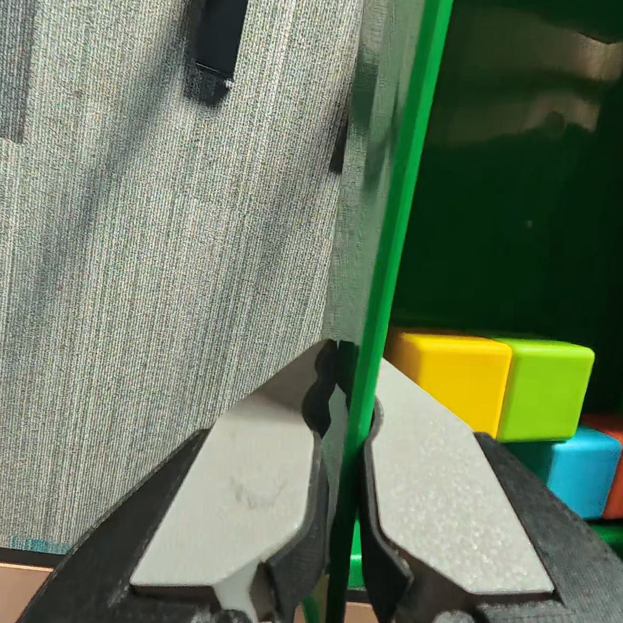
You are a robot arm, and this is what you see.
Estimate the distance from the camera to the spot at column 536, row 264.
Answer:
Approximately 195 mm
Tell me which of the spot at column 139, row 0 and the spot at column 238, row 435 is more distant from the lens.
Answer:
The spot at column 139, row 0
Camera-to-spot at column 500, row 387 range?
Answer:
Approximately 154 mm
Depth to the spot at column 317, row 527, please.
Answer:
Approximately 72 mm
Work out how far the spot at column 126, row 44 is from the camera's viewpoint.
Answer:
Approximately 1008 mm
What's the camera depth reading for the spot at column 147, row 375?
Answer:
Approximately 1065 mm
Estimate, in the real 3D scene, the distance from the spot at column 536, row 264 to the spot at column 317, row 527.
Answer:
Approximately 170 mm
